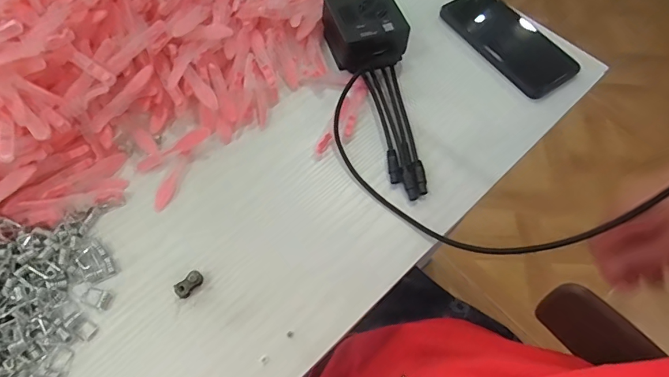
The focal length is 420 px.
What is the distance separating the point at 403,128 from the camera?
419 mm

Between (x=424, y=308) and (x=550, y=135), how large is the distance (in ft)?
3.749

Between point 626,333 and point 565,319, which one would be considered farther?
point 565,319

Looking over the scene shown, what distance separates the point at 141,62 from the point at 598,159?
1.469 m

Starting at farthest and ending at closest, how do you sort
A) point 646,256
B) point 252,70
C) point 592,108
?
point 592,108, point 252,70, point 646,256

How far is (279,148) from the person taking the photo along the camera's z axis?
41.3 cm

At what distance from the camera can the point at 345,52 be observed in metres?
0.446

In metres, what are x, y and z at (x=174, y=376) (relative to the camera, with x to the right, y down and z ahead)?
(-0.119, 0.139, 0.311)

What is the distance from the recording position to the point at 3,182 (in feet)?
1.086

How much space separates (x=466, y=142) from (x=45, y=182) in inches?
15.50

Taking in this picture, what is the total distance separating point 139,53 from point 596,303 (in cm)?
49.2

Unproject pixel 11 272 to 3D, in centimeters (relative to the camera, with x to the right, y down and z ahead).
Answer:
(-25.7, 6.7, 32.5)

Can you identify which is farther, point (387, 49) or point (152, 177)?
point (387, 49)

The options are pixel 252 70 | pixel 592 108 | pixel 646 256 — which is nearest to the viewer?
pixel 646 256

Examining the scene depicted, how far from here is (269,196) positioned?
0.393 m

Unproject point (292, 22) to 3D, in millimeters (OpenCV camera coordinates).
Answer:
(-47, -183, 453)

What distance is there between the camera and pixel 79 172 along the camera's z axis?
0.369 m

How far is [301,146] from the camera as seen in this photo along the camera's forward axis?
41.2cm

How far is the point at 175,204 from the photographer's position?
0.382 m

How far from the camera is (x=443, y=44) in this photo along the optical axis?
48.9 centimetres

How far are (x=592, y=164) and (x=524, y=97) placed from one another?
114.6 centimetres

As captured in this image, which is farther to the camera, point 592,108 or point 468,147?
point 592,108

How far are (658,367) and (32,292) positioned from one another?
418mm
